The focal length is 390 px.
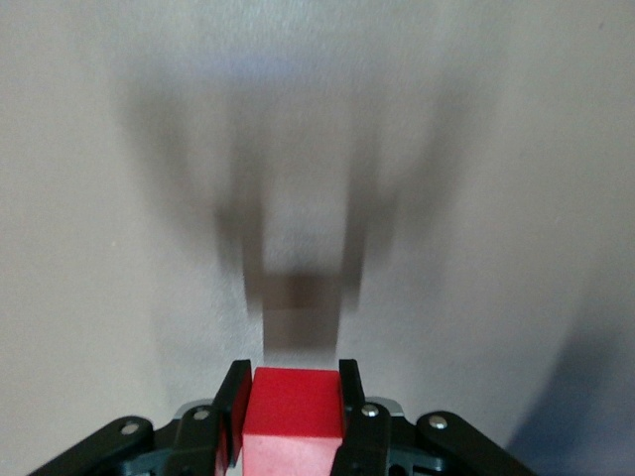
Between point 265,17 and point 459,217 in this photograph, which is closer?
point 265,17

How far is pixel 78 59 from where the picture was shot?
13.3cm

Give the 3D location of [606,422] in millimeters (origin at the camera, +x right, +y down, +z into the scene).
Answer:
(168, 107, 223)

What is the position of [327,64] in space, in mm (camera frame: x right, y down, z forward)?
(3, -63, 139)

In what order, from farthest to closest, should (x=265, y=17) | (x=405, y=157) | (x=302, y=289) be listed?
(x=302, y=289), (x=405, y=157), (x=265, y=17)

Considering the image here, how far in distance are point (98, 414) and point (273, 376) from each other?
11.4 centimetres

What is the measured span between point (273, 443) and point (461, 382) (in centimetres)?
12.0

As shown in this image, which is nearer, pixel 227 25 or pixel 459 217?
pixel 227 25

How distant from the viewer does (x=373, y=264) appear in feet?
0.564

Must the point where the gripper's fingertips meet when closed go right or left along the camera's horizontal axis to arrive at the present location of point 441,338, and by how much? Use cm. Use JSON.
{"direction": "right", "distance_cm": 7.1}

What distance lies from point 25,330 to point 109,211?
7.6cm

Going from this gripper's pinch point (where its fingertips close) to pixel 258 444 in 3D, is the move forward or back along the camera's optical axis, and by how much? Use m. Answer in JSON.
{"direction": "back", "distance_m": 0.037}

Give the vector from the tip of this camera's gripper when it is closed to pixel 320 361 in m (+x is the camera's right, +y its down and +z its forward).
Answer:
(0.011, 0.001, 0.028)

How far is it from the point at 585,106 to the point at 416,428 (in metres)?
0.138

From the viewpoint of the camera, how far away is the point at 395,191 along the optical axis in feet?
0.522

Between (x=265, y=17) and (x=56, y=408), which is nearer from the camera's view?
(x=265, y=17)

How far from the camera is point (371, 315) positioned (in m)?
0.183

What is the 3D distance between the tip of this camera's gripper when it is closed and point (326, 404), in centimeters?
3.0

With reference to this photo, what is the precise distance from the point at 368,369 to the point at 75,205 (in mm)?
153

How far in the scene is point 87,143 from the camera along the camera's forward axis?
14.4cm

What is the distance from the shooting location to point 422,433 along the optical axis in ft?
0.345

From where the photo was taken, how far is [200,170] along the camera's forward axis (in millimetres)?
151

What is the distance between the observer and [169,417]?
7.95 inches

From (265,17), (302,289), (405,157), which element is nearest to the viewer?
(265,17)

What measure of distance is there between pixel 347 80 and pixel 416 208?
0.059m

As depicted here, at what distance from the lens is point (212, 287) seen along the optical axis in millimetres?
172

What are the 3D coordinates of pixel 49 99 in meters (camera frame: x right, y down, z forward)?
(-0.098, -0.051, 0.138)
